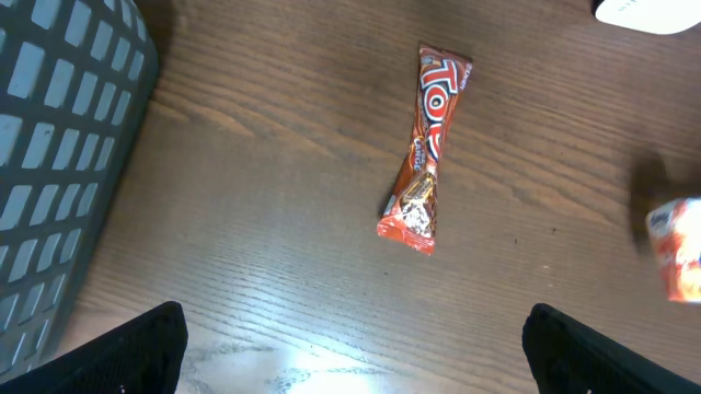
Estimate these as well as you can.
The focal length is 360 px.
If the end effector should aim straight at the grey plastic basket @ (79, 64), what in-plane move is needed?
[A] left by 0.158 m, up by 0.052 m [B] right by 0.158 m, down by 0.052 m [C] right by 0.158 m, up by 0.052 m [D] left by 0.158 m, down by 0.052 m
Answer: [A]
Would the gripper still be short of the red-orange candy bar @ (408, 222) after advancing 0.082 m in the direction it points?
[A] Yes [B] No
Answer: [A]
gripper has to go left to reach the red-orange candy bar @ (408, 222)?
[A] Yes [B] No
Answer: [B]
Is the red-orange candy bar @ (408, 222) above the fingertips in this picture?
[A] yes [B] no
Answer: [A]
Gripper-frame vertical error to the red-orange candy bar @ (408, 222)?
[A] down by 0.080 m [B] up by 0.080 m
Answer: [A]
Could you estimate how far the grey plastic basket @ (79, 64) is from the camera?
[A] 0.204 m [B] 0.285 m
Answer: [A]
